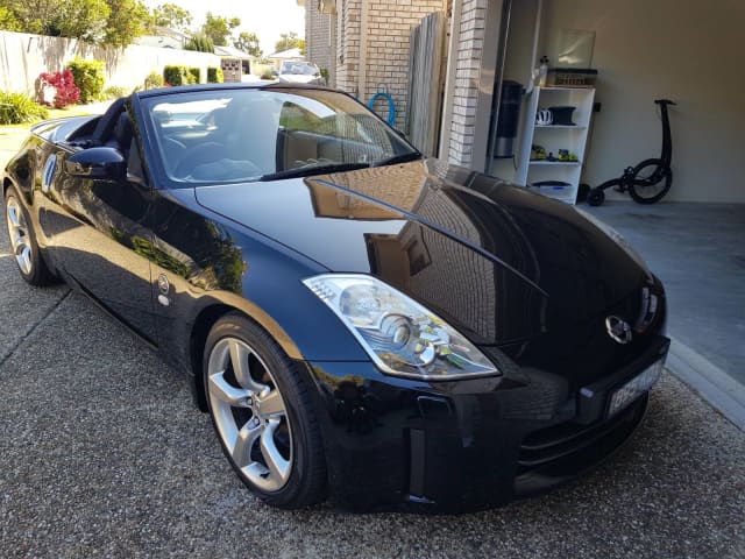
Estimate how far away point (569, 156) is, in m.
6.363
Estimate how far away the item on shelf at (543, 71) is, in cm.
612.1
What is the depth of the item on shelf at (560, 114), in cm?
622.3
